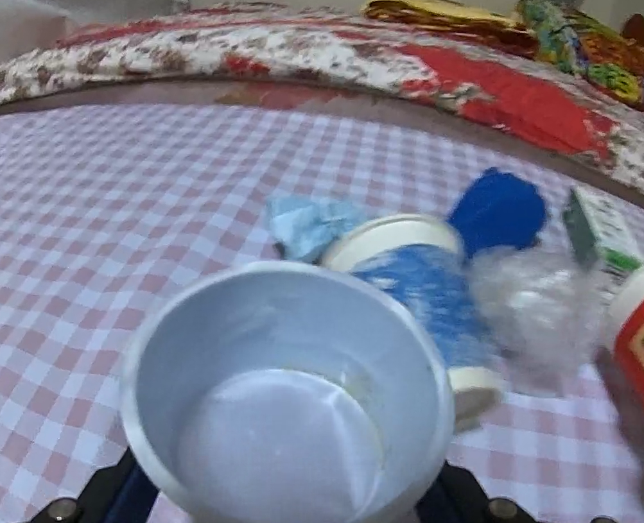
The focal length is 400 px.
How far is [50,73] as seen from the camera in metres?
0.476

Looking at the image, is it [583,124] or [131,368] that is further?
[583,124]

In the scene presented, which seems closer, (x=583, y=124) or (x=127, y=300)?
(x=127, y=300)

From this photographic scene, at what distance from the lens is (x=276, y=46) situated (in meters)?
0.465

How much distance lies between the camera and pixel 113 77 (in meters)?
0.477

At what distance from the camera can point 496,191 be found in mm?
275

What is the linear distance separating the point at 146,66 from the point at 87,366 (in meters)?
0.465

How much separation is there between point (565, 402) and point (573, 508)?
6.4 centimetres

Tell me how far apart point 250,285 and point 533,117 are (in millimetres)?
492

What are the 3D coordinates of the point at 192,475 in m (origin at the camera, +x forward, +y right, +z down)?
(0.100, -0.038, 0.063)

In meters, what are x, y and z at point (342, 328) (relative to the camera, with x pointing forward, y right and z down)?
(0.122, 0.007, 0.021)

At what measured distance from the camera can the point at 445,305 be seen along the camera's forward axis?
0.150 m

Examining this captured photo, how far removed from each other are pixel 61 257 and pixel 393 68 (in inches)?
16.99

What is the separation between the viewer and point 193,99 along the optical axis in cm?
49.9

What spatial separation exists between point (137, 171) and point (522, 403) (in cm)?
35.2

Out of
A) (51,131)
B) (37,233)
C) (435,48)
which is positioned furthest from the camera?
(435,48)

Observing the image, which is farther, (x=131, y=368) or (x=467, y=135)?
(x=467, y=135)

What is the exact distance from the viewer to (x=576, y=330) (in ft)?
0.571

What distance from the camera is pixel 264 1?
5.412 feet

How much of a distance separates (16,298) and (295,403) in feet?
0.677

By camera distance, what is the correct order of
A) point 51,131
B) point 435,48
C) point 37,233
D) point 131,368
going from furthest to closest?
point 435,48, point 51,131, point 37,233, point 131,368

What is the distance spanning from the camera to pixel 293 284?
120 millimetres

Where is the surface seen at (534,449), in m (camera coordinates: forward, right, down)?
(0.159, 0.110, 0.088)
